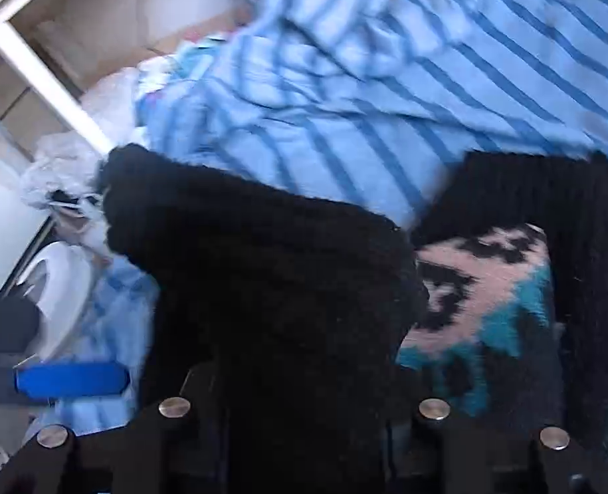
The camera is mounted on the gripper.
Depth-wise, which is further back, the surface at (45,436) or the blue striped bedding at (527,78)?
I think the blue striped bedding at (527,78).

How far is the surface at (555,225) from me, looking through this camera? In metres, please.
Somewhere near 0.183 m.

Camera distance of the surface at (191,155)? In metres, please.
Its depth is about 0.402 m.

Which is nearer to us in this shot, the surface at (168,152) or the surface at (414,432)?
The surface at (414,432) is nearer.

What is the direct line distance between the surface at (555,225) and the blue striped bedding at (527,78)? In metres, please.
About 0.167 m.

